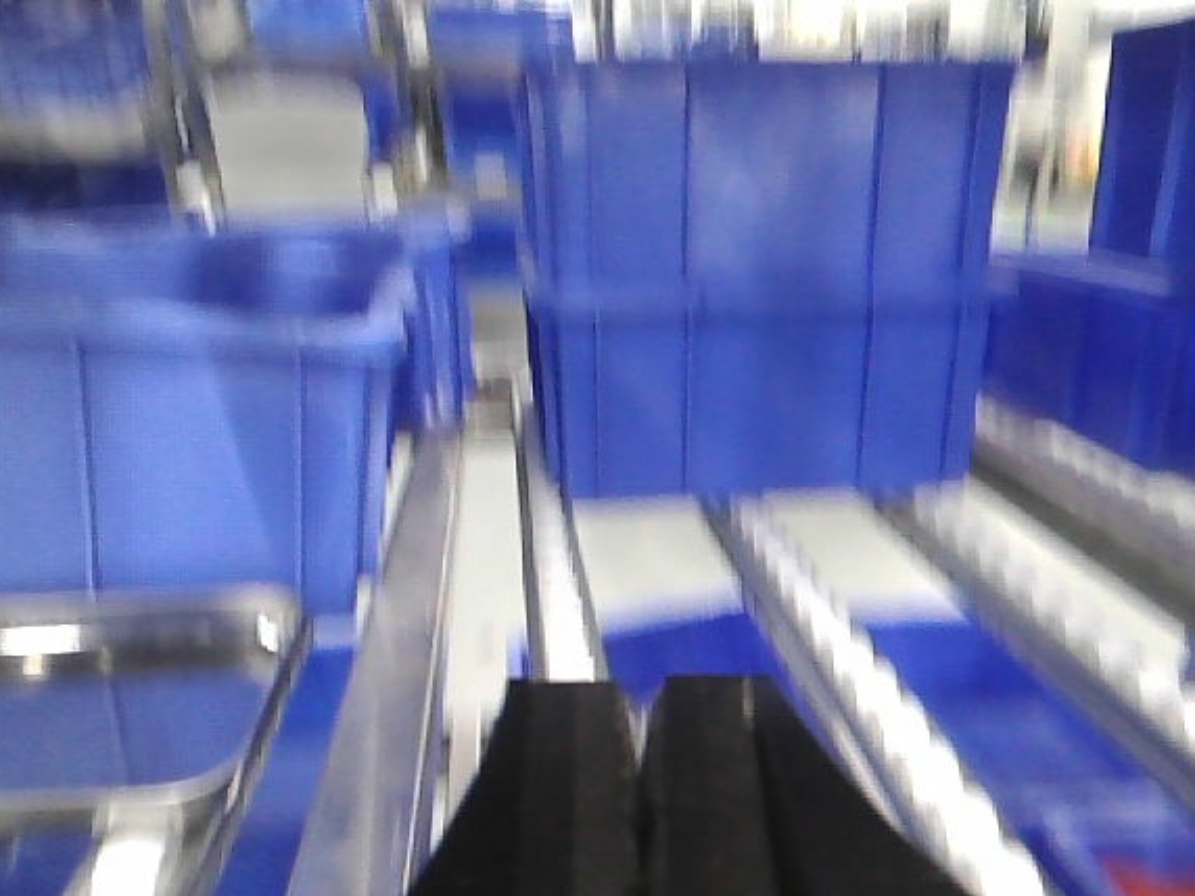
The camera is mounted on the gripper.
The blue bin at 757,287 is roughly 33.1 cm across.
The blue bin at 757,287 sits 73.7 cm from the camera.
